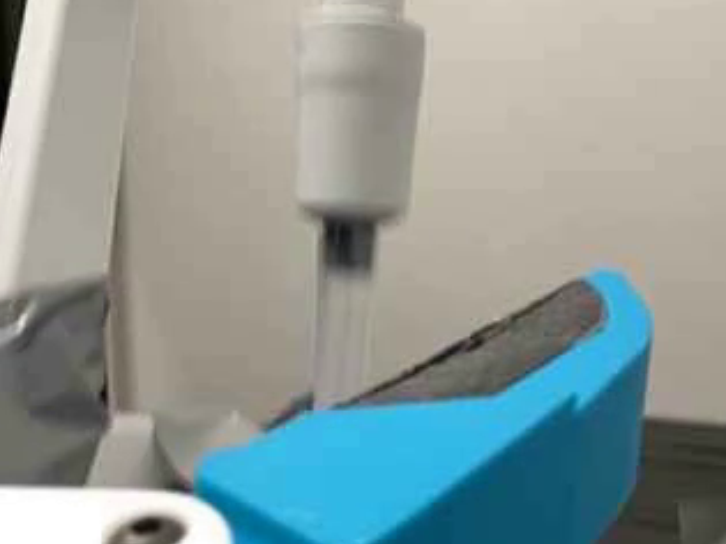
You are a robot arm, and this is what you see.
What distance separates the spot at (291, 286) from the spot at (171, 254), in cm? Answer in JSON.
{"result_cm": 17.4}
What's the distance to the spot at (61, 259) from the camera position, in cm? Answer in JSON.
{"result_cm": 35.4}
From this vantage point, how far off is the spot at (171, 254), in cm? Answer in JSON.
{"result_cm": 125.9}
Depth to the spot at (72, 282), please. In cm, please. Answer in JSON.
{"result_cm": 36.0}
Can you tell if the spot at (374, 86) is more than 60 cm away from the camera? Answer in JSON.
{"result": false}
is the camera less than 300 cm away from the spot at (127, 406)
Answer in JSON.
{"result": true}
